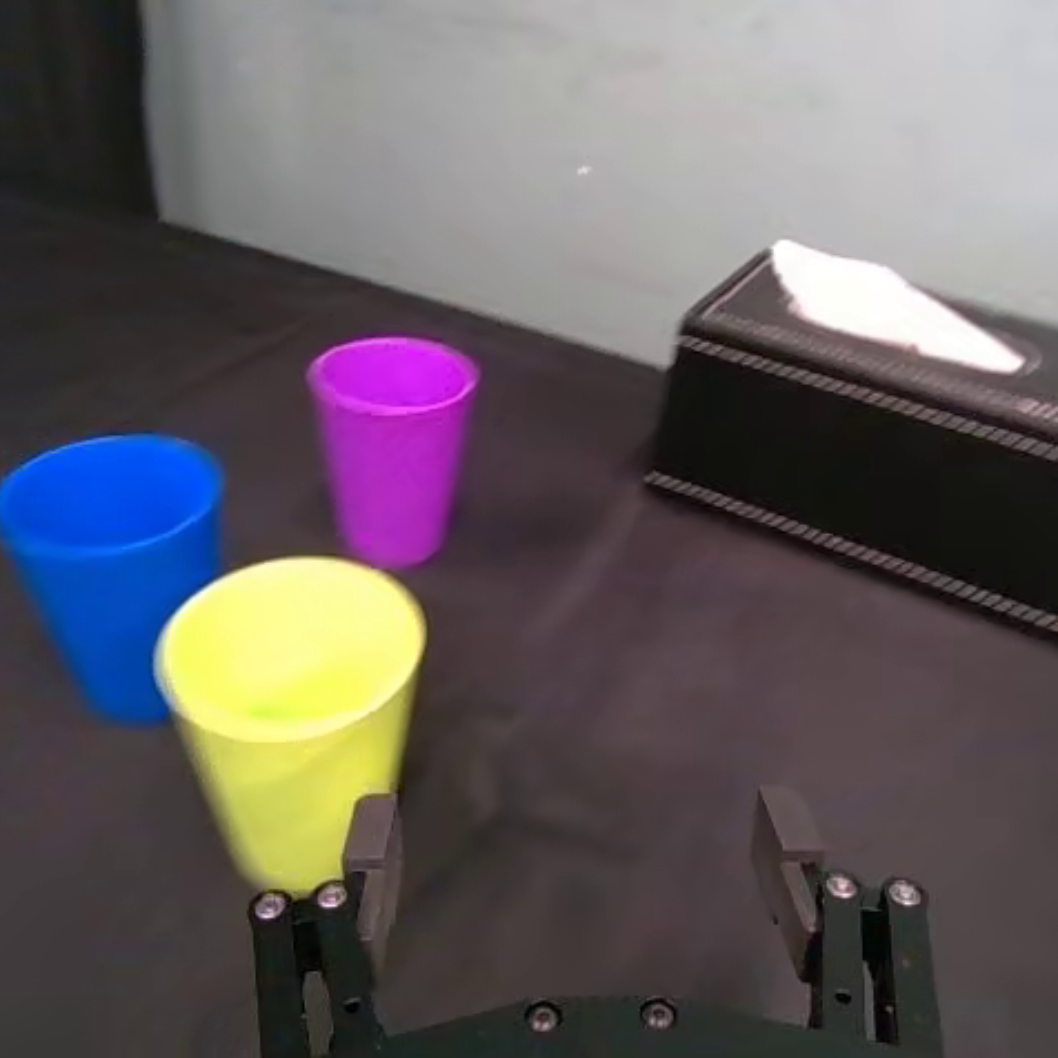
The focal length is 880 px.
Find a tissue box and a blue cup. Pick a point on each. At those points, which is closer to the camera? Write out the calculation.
Tissue box: pixel (914, 470), depth ≈ 36.8 cm
Blue cup: pixel (107, 567), depth ≈ 24.5 cm
Compare the depths: 24.5 < 36.8
Closer: blue cup
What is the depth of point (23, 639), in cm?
32.4
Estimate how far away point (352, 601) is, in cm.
24.4
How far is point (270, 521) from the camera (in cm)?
39.8
